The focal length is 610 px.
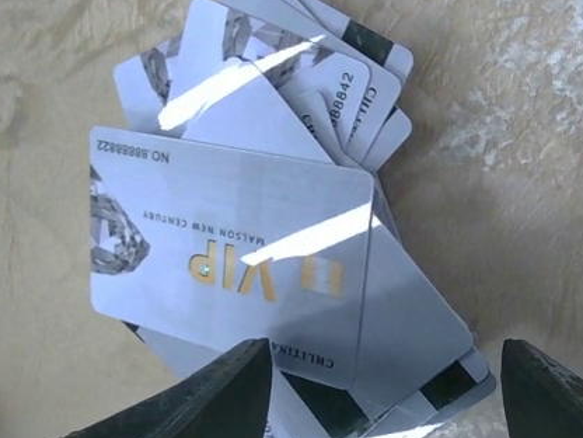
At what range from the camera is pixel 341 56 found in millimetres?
144

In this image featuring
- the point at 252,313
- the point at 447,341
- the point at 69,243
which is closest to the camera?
the point at 447,341

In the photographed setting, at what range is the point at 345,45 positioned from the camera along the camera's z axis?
0.144 m

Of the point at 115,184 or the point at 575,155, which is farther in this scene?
the point at 115,184

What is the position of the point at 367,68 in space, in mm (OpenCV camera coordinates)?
(18, -35, 141)

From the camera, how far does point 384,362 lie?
0.462 feet

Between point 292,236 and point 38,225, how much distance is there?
0.444 feet

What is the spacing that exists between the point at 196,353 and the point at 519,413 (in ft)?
0.296

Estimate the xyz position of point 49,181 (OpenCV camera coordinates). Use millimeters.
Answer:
(-86, -13, 238)

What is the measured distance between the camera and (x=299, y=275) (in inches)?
5.81

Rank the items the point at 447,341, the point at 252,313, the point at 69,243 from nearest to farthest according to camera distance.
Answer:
the point at 447,341 → the point at 252,313 → the point at 69,243

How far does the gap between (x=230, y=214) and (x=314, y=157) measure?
26 mm

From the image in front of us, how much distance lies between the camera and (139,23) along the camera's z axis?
20.6cm

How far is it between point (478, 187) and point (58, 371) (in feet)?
0.602

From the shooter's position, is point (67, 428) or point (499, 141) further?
point (67, 428)

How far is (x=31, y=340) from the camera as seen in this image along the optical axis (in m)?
0.258

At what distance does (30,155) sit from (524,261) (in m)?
0.182

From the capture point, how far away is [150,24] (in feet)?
0.668

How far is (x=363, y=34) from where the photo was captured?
14.3cm

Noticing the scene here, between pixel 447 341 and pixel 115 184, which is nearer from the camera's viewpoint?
pixel 447 341

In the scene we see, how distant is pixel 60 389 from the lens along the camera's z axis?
25.4 centimetres

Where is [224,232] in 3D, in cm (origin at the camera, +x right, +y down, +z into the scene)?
(-1.6, 0.4, 15.7)

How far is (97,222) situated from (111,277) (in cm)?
1.6
